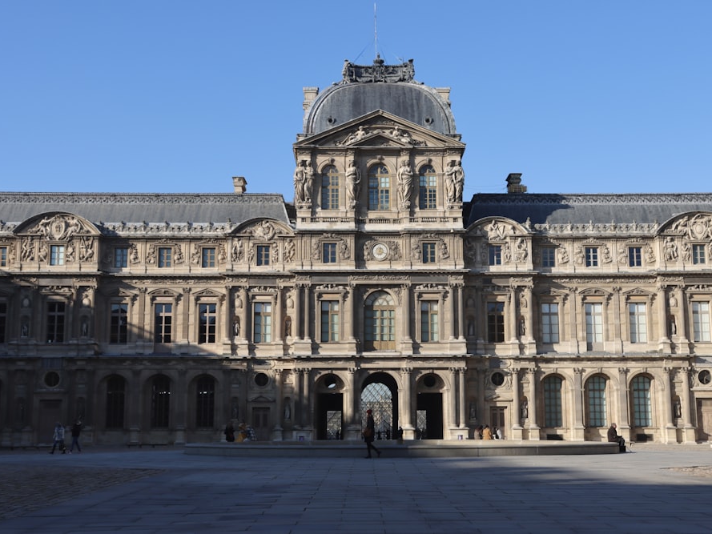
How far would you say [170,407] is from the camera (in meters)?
61.1

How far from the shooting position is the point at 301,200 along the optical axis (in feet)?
200

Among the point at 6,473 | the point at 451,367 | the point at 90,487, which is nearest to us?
the point at 90,487

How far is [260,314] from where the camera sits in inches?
2436

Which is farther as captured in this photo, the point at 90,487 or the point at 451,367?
the point at 451,367

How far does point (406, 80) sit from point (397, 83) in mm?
823

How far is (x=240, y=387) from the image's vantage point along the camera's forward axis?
60.9m

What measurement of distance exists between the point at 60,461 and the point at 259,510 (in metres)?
23.3

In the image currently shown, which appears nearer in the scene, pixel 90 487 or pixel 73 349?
pixel 90 487

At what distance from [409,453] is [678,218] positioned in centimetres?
3122

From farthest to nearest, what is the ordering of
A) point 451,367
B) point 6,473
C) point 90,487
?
point 451,367 > point 6,473 > point 90,487

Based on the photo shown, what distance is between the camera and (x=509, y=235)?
61.9 meters

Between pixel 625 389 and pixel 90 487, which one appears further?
pixel 625 389

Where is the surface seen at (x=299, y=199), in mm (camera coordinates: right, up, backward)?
(-3663, 4399, -60843)

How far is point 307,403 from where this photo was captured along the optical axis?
194 feet

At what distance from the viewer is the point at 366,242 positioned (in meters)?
60.8

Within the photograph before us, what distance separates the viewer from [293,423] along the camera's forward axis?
59160 millimetres

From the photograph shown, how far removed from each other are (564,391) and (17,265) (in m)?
37.1

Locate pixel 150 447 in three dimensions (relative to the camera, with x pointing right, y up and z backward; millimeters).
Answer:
(-12907, -11352, -58514)

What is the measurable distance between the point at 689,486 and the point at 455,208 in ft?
120

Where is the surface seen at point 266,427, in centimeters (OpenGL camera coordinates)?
(-582, -1045, -6047)

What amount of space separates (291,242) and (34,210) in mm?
18775

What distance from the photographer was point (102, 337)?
6217cm
